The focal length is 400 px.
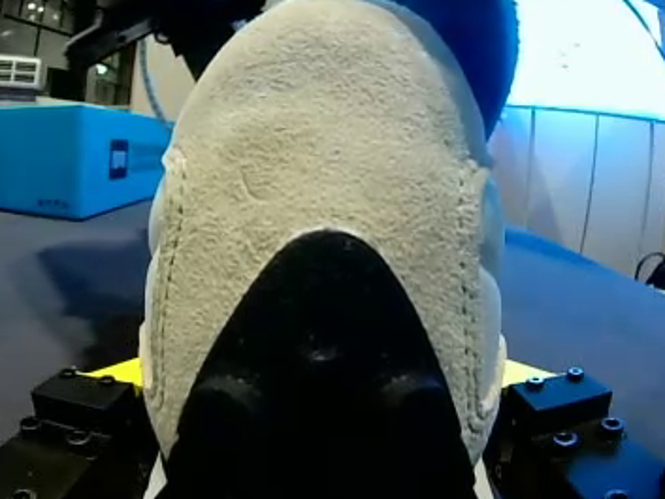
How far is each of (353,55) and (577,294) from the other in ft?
1.098

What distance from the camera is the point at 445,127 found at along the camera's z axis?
7.0 cm

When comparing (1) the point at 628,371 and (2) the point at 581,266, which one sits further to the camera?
(2) the point at 581,266

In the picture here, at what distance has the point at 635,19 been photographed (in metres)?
1.255

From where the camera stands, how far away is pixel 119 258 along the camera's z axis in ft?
1.024

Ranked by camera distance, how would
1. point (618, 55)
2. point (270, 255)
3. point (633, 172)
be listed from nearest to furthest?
1. point (270, 255)
2. point (618, 55)
3. point (633, 172)

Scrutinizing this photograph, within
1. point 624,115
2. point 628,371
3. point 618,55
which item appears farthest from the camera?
point 624,115

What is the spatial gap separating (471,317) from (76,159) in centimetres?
47.6

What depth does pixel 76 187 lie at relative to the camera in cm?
40.2

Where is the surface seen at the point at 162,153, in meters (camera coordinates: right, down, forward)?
(-0.306, -0.167, 0.657)

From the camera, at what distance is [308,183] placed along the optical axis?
0.066 m

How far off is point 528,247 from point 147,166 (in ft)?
1.950

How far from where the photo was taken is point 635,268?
6.656ft

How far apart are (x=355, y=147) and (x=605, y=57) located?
6.791ft

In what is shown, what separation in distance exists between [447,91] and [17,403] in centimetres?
18.1

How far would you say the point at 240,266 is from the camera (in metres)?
0.063

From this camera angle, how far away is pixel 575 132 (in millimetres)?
1994

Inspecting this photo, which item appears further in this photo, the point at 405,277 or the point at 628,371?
the point at 628,371

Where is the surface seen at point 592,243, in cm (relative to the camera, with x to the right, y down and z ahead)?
(167.3, 1.3, 218.0)

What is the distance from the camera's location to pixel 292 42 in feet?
0.227

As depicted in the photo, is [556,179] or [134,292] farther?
[556,179]

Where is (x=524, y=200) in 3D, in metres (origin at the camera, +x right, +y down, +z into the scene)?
(1.112, -0.258, 2.104)

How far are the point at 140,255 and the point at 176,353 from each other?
0.306m
